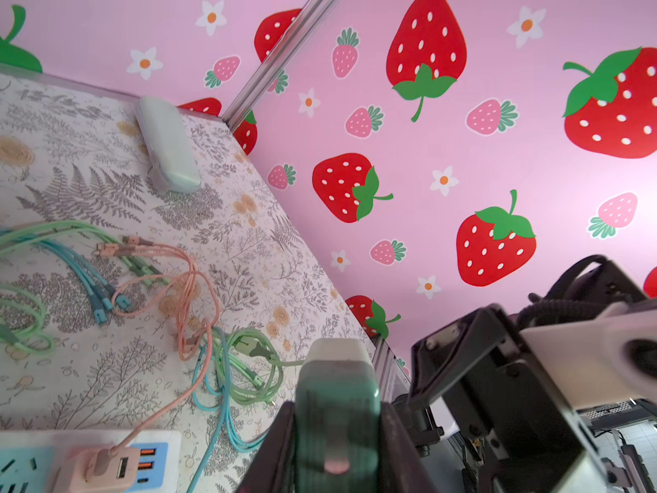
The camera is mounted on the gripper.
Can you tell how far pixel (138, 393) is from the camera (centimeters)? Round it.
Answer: 30 centimeters
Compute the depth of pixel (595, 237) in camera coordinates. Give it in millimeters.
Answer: 577 millimeters
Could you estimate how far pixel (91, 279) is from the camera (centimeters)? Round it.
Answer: 33 centimeters
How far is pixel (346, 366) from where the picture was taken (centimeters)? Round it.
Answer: 9 centimeters
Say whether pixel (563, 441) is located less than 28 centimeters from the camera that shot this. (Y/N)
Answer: Y
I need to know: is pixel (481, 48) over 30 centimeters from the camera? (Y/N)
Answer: Y
